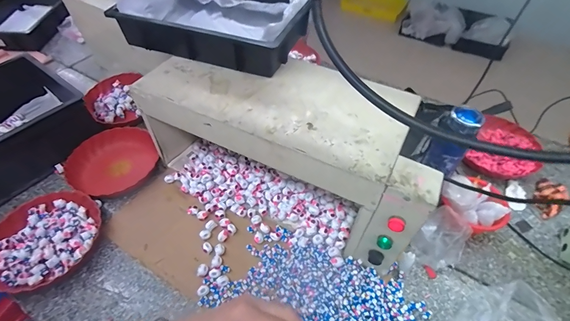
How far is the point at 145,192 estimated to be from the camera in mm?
870

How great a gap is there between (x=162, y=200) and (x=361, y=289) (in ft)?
1.85

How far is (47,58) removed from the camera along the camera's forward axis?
1.36 m

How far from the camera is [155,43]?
0.81 meters

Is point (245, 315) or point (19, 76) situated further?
point (19, 76)

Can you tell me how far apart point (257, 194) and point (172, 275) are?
0.901ft

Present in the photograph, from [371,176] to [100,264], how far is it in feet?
2.18

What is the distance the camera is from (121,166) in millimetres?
945

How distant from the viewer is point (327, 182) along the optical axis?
21.95 inches

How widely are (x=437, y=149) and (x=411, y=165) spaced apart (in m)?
0.27

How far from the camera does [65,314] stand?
0.66m

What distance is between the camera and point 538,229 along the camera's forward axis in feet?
2.62

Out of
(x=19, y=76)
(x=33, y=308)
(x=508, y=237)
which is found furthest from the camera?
(x=19, y=76)

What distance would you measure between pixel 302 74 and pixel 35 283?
0.77m

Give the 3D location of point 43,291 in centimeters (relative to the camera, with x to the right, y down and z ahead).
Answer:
(-54.2, 29.4, 68.8)

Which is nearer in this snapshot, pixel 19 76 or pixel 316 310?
pixel 316 310

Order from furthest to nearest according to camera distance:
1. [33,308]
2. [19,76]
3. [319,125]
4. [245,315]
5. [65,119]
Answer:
[19,76]
[65,119]
[33,308]
[319,125]
[245,315]

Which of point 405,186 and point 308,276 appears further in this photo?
point 308,276

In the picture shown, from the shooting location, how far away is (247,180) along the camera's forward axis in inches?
32.07

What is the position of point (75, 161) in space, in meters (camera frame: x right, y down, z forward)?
(-0.627, 0.004, 0.917)

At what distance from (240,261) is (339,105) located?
424mm

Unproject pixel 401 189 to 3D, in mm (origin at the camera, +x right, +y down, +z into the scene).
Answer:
(192, 48, 504)

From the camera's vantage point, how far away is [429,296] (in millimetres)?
686
